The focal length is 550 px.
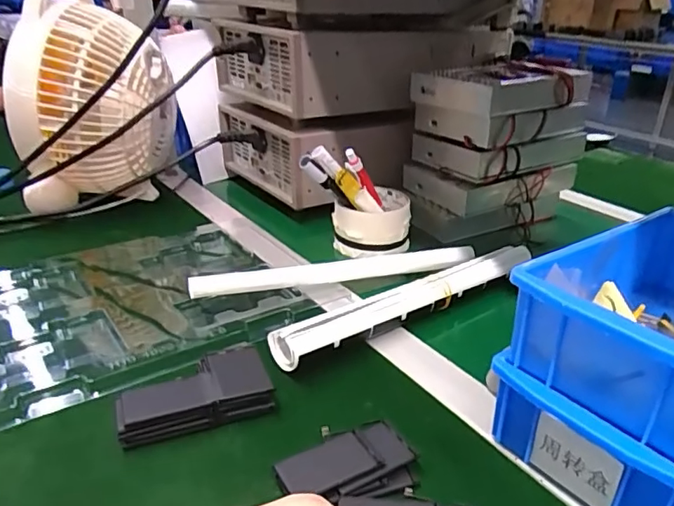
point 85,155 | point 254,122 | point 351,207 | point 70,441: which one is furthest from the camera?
point 254,122

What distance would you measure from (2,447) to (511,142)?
1.821 ft

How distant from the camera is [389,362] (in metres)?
0.433

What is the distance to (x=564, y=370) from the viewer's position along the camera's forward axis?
0.291 m

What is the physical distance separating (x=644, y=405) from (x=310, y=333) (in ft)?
0.775

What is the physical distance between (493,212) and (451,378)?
0.982 ft

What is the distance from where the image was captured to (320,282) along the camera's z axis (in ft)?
1.729

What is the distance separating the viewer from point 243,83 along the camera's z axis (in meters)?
0.751

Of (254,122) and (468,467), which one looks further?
(254,122)

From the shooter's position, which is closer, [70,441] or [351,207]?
[70,441]

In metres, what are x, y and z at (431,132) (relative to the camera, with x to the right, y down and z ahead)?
(0.118, -0.144, 0.678)

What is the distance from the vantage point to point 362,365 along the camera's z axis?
17.19 inches

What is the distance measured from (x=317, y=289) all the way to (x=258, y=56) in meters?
0.321

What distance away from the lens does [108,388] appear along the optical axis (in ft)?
1.325

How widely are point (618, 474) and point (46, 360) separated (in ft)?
1.425

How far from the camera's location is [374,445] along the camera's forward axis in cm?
33.2

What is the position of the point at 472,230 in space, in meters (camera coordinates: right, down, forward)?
(0.167, -0.026, 0.662)

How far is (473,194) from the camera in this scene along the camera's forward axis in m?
0.631

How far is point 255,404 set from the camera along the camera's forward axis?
37.5cm

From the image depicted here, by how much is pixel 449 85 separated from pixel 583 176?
398 mm

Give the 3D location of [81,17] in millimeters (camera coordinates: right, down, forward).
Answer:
(-273, -252, 659)

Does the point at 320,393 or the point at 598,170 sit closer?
the point at 320,393

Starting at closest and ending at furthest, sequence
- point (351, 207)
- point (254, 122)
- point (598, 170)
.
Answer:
point (351, 207), point (254, 122), point (598, 170)
